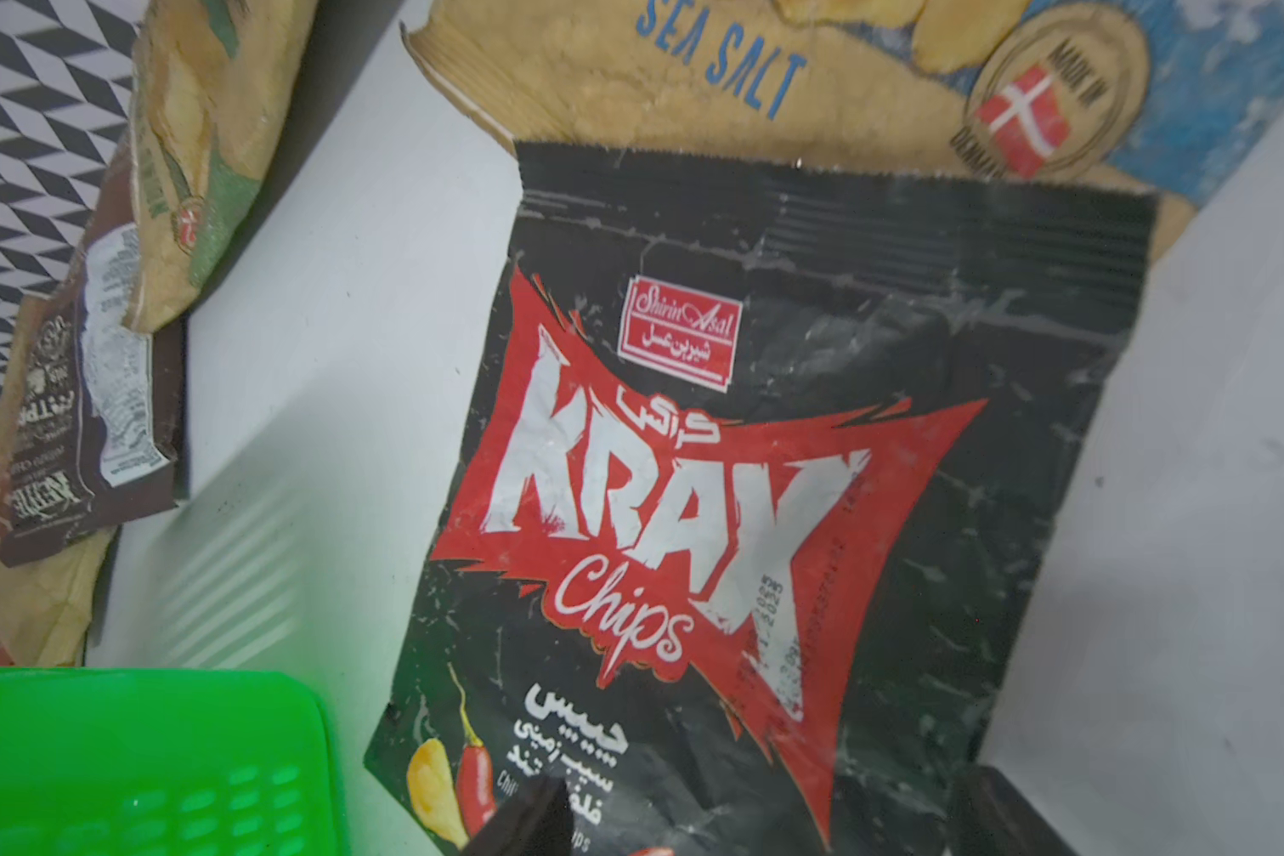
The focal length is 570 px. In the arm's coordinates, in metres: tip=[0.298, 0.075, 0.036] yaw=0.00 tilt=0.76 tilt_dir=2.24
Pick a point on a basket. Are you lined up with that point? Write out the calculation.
Basket: at (89, 808)
Going straight down, the gripper lands at: (803, 751)
Offset right in the picture ≈ -0.178 m
Offset up in the picture ≈ -0.030 m
Picture right, in the arm's axes = (cos(yaw), sin(yaw)) = (cos(0.00), sin(0.00)) = (1.000, 0.000)
Picture up, in the arm's axes = (-sin(yaw), cos(yaw)) = (0.000, 1.000)
Move = offset right × picture right + offset up × picture up = -0.178 × (1.000, 0.000) + (-0.030) × (0.000, 1.000) = (-0.178, -0.030) m
New position = tip + move = (0.298, 0.075) + (-0.178, -0.030) = (0.120, 0.045) m
Length of the move = √((-0.178)² + (-0.030)²) = 0.181 m
Lined up (within 0.02 m)? 0.181 ≥ 0.02, so no
